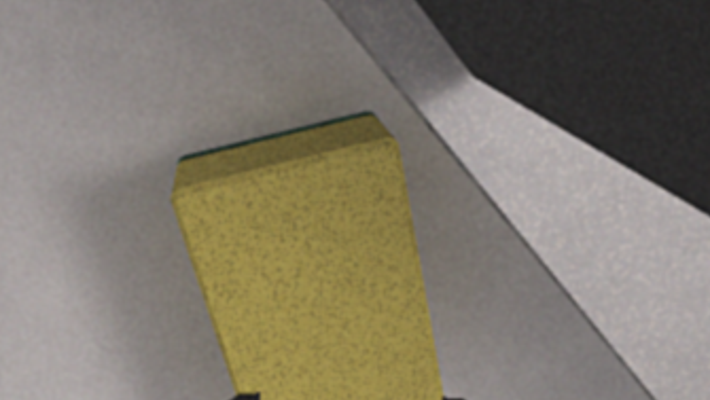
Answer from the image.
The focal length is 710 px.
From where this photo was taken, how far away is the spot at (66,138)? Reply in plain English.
The camera is 238 millimeters from the spot at (66,138).

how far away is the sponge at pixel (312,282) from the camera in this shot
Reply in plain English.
229 millimeters or so.

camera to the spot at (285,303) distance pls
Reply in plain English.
230 millimeters from the camera.

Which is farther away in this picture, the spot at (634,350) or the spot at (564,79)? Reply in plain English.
It would be the spot at (634,350).

